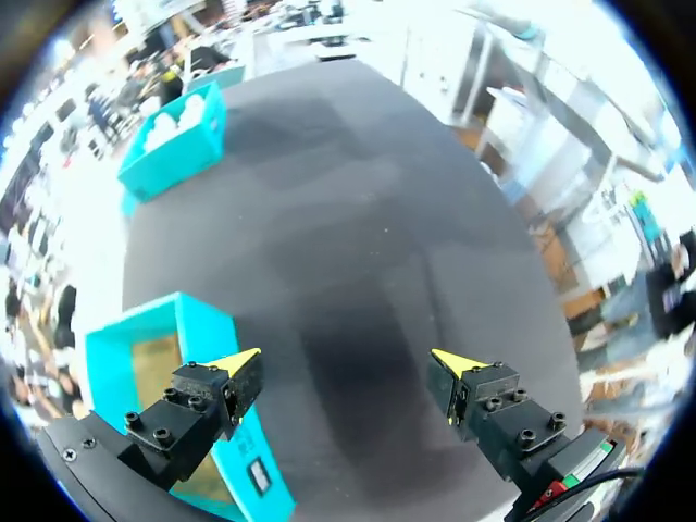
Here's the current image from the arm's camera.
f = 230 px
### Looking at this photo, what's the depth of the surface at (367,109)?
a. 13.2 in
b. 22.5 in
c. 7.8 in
b. 22.5 in

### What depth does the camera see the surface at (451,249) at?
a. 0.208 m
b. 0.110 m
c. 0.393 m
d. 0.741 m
c. 0.393 m

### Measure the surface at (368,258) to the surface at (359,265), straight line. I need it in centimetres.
2.0 cm

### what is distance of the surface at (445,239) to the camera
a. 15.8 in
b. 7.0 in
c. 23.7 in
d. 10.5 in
a. 15.8 in

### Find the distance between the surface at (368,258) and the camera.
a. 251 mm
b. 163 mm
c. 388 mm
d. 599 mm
c. 388 mm

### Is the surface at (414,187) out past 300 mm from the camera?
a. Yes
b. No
a. Yes

